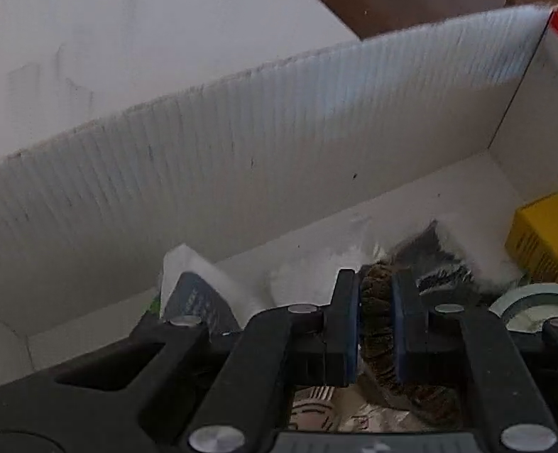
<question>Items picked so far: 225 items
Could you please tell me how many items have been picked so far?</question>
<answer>225 items</answer>
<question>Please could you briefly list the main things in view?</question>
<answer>Black gripper, brown textured item, white-walled box, packets, yellow object.</answer>
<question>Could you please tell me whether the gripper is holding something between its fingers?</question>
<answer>Yes, it appears so.</answer>
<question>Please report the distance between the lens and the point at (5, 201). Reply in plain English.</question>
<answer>161 mm.</answer>
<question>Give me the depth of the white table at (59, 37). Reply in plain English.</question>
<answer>It's roughly 334 mm from the lens.</answer>
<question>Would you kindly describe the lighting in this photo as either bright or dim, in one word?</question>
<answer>Dim</answer>
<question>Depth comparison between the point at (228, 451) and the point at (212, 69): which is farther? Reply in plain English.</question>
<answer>The more distant is the point at (212, 69).</answer>
